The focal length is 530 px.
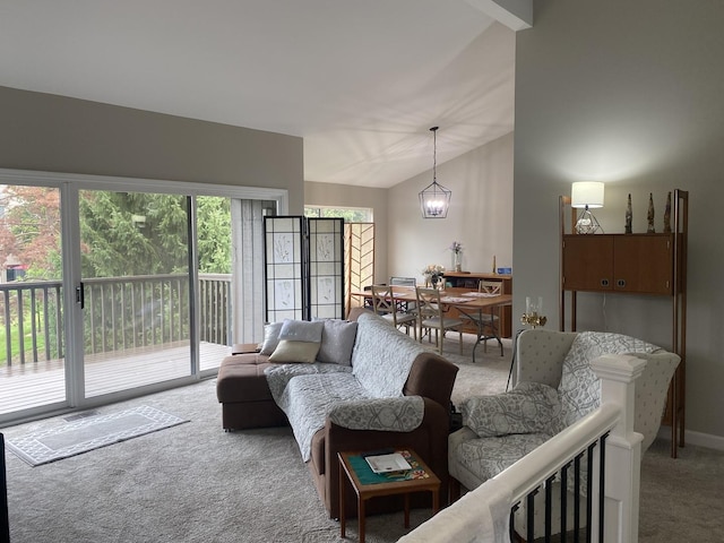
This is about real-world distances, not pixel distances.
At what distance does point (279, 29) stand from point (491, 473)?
128 inches

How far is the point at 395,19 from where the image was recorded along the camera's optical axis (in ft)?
13.1

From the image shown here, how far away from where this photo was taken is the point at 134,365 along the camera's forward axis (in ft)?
16.2

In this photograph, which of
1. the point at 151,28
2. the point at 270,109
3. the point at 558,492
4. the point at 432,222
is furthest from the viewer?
the point at 432,222

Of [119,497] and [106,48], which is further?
[106,48]

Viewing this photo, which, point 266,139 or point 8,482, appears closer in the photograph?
point 8,482

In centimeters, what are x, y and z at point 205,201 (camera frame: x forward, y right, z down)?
(530, -157, -70)

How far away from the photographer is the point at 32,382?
435 cm

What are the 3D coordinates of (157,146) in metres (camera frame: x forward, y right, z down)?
(4.78, -1.84, -1.13)

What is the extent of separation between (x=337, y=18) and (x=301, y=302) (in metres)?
2.85

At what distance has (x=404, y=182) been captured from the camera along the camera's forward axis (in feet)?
30.3

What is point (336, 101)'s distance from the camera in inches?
207

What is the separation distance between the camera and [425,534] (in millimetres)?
947

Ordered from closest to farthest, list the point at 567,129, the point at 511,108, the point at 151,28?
the point at 151,28
the point at 567,129
the point at 511,108

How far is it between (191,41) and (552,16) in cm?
277

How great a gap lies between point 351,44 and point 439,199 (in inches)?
151

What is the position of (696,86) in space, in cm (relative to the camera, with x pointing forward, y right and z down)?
(358, 226, -125)

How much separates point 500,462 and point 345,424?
77cm

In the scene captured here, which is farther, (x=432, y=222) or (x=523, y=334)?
(x=432, y=222)

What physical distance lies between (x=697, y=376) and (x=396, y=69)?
3.44 meters

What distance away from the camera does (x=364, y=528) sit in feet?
8.20

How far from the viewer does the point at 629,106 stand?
3.88m

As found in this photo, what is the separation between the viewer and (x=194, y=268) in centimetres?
523
